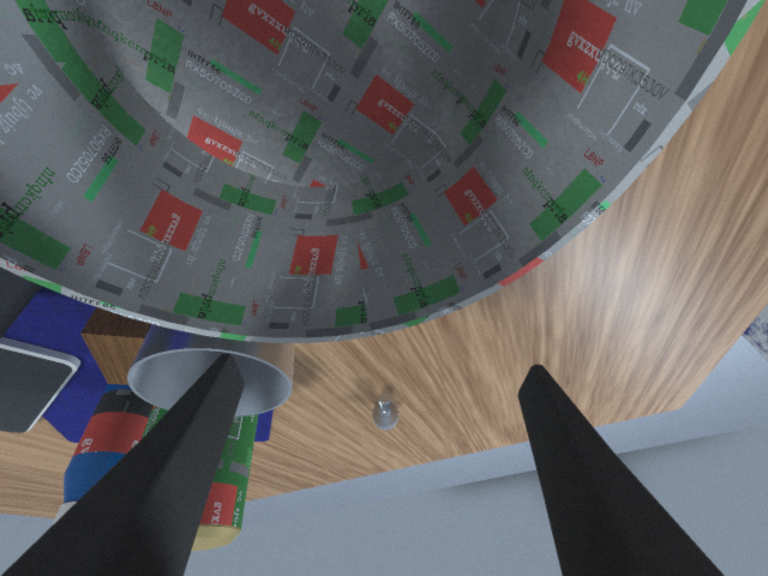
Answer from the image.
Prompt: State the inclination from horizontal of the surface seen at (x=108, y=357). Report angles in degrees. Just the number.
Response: 0

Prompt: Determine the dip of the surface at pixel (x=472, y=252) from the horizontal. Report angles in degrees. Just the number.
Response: 79

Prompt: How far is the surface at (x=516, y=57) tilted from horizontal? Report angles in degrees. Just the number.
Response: 73

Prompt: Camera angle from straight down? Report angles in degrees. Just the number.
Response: 48

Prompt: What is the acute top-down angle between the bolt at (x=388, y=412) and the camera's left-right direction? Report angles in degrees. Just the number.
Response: 88

